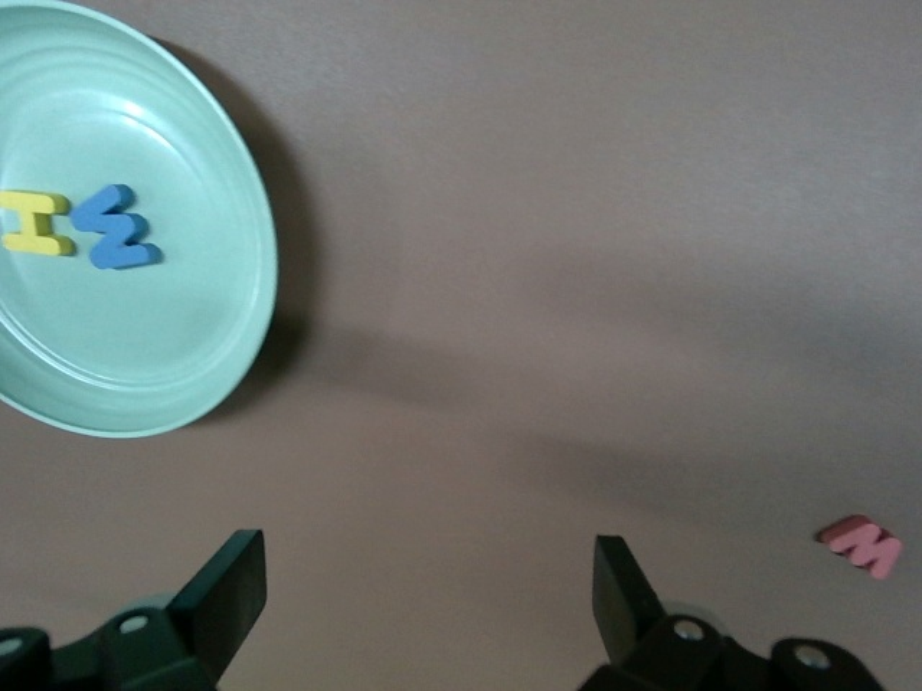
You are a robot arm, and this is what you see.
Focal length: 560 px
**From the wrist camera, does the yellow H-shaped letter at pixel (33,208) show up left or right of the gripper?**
Left

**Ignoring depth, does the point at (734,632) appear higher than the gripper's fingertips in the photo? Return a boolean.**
False

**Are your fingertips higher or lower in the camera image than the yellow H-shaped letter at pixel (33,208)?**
Lower

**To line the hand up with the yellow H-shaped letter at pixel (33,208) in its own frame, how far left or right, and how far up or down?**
Left 20.2 cm; up 12.3 cm

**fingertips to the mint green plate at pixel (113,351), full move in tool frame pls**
Left 17.9 cm; up 5.0 cm; forward 13.7 cm

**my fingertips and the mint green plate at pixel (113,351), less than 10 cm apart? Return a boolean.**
False

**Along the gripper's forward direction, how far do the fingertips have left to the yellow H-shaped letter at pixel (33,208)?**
11.9 cm

